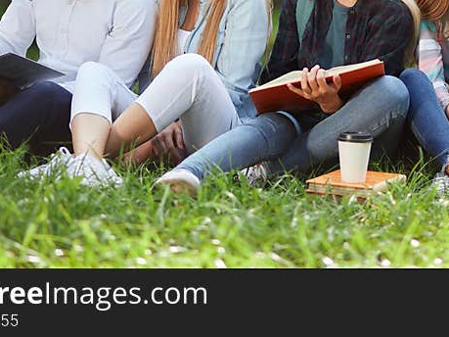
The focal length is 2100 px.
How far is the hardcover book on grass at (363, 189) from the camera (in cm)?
829.7
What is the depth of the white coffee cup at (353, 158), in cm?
833.6
